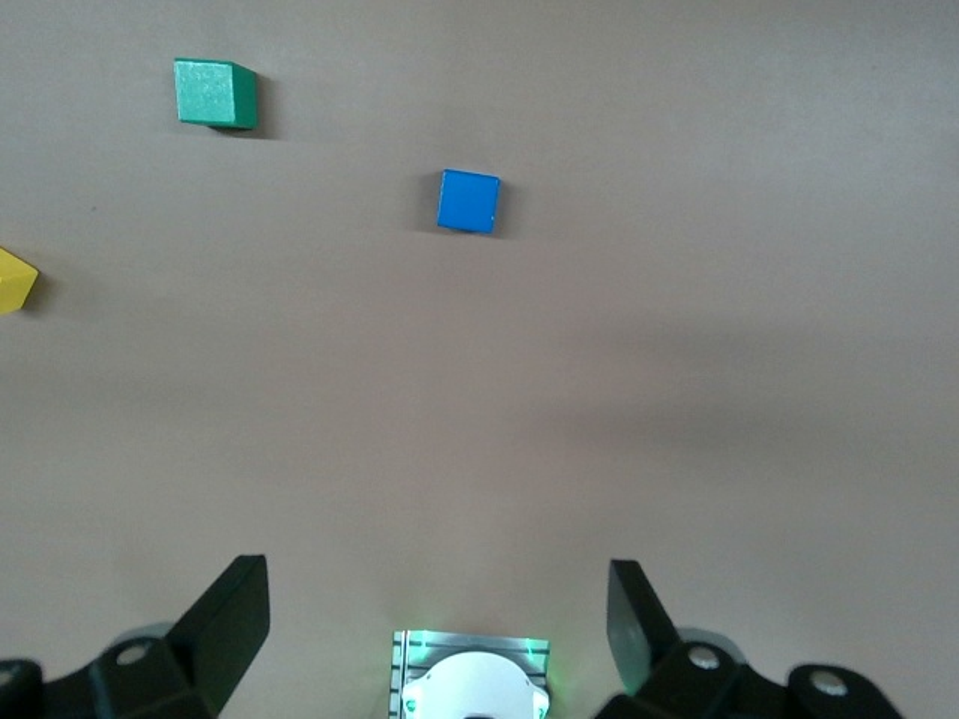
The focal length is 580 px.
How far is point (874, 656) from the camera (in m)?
0.735
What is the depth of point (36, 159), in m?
0.538
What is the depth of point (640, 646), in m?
0.118
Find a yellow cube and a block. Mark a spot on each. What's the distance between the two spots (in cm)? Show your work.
Yellow cube: at (18, 276), depth ≈ 54.6 cm
Block: at (215, 89), depth ≈ 47.6 cm
Offset across the image ≈ 26.3 cm
Depth offset = 54.6 - 47.6 = 7.0 cm
Total distance = sqrt(offset across the image^2 + depth offset^2) = sqrt(26.3^2 + 7.0^2) = 27.2 cm
